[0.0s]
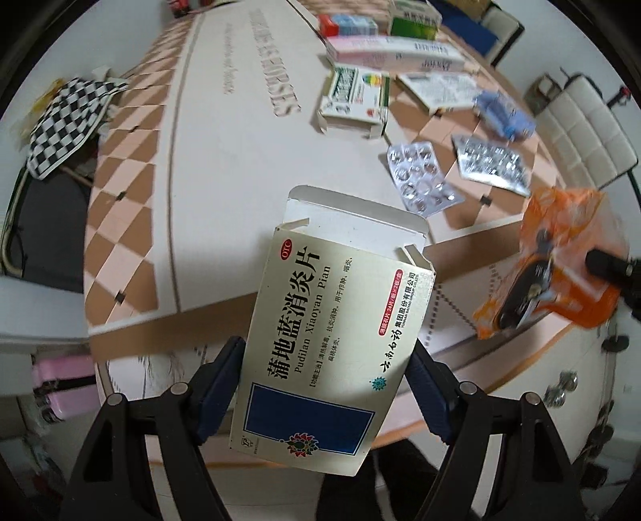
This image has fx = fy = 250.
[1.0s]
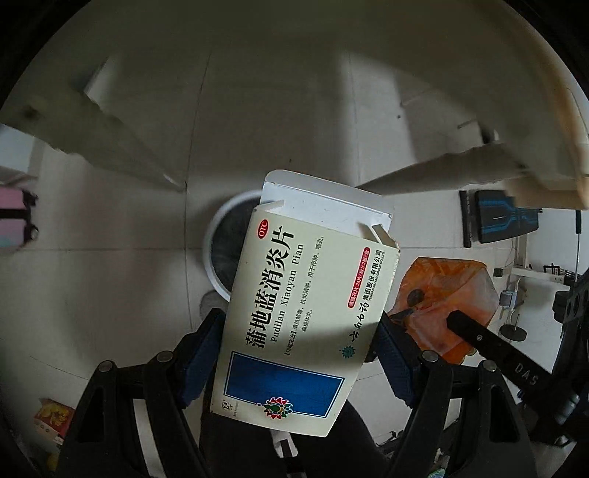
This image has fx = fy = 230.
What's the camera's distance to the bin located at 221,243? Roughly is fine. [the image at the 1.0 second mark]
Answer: The depth is 51 centimeters.
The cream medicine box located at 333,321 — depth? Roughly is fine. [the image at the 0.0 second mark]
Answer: The depth is 9 centimeters.
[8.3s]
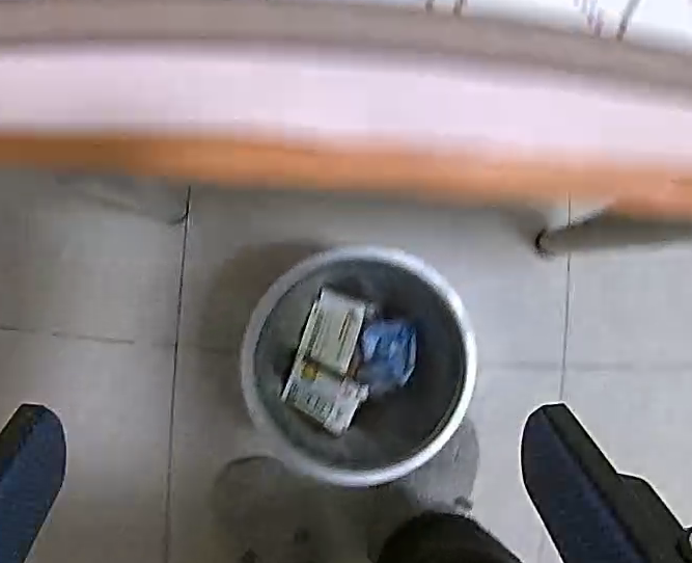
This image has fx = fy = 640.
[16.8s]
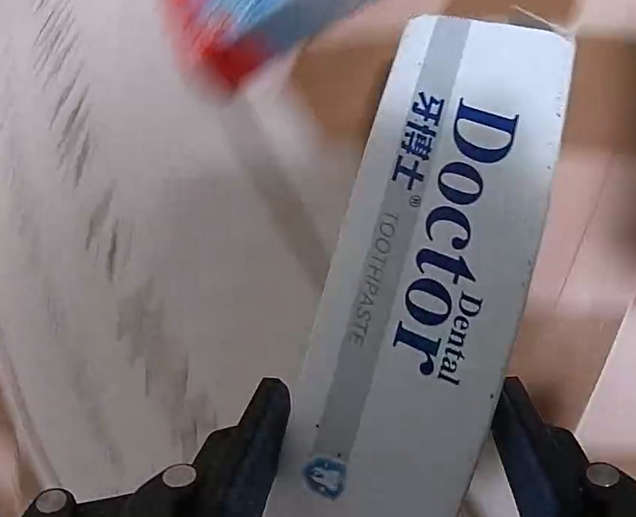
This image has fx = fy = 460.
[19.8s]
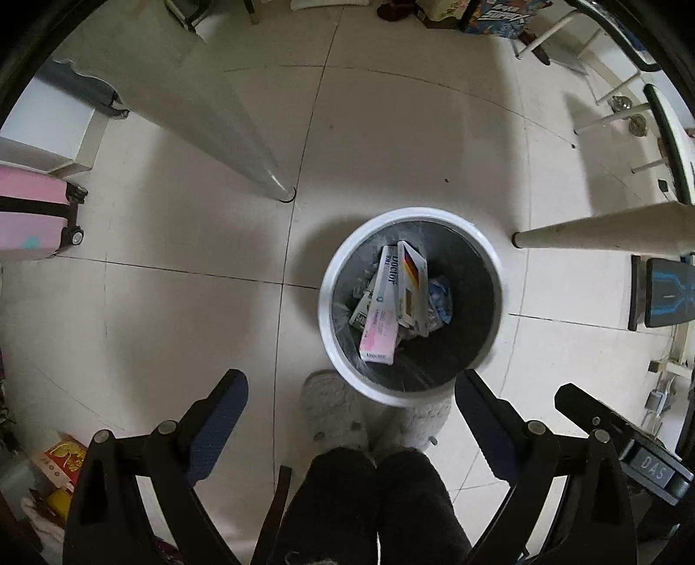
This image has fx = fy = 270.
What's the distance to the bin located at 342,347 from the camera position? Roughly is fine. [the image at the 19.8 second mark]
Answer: It's roughly 35 centimeters from the lens.
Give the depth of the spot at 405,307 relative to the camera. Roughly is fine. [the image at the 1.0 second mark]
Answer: 17 centimeters.
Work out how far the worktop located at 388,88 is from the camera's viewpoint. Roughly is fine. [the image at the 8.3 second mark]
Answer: It's 20 centimeters away.
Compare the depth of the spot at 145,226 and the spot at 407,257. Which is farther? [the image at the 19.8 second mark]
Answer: That would be the spot at 145,226.
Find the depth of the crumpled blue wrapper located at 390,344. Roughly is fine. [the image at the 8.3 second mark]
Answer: 77 centimeters from the camera.
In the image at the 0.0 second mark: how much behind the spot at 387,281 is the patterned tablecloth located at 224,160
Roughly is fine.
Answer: Roughly 12 centimeters.
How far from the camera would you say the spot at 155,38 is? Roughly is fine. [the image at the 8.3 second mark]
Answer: Maybe 19 centimeters.
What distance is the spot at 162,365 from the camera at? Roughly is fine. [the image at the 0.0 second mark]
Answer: Looks like 18 centimeters.
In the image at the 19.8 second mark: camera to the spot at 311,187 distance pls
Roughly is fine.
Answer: Somewhere near 54 centimeters.
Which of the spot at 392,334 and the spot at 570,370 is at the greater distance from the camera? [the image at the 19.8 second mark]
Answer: That's the spot at 570,370.
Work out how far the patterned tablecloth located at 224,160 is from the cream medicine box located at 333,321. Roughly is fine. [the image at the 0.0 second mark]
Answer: About 20 centimeters apart.
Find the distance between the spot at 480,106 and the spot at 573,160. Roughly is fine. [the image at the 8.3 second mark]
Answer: It's about 4 centimeters.
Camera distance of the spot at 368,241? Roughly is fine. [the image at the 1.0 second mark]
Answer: Its depth is about 9 centimeters.
